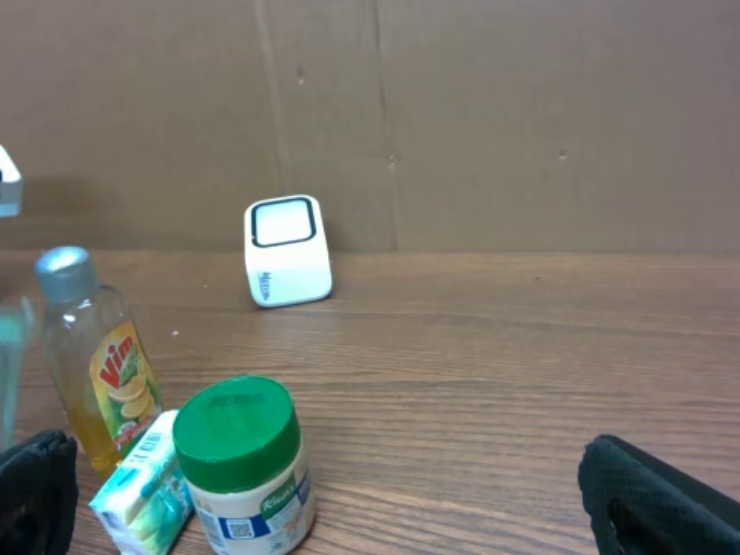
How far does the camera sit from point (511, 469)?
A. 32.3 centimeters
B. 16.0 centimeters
A

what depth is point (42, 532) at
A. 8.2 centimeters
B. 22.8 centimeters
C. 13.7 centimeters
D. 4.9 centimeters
A

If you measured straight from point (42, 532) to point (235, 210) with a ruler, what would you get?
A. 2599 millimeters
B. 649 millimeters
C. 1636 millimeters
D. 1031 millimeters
B

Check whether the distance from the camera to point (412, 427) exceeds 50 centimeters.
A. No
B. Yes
A

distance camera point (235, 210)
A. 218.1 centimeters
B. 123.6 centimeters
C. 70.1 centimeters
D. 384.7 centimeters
C

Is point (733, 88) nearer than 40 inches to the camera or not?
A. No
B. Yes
B

